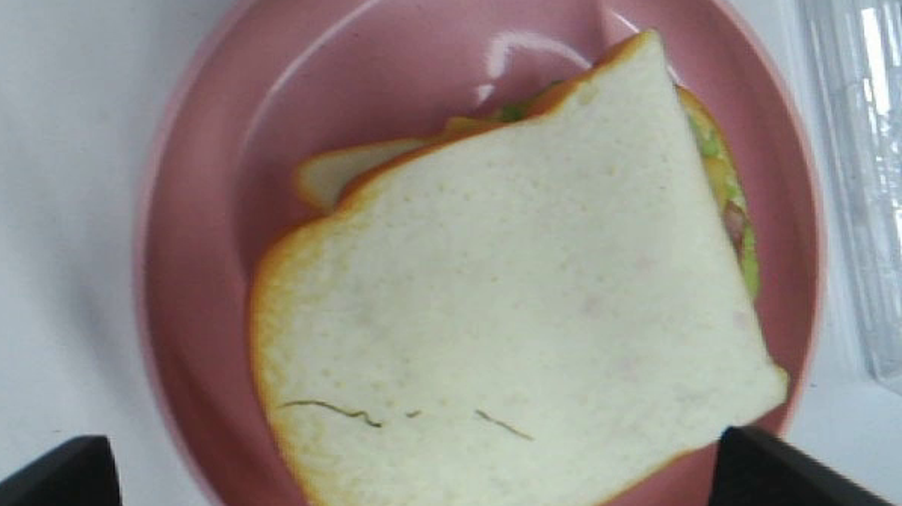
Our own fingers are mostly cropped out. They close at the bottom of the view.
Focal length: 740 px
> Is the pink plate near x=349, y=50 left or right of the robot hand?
left
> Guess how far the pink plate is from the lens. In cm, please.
21.2
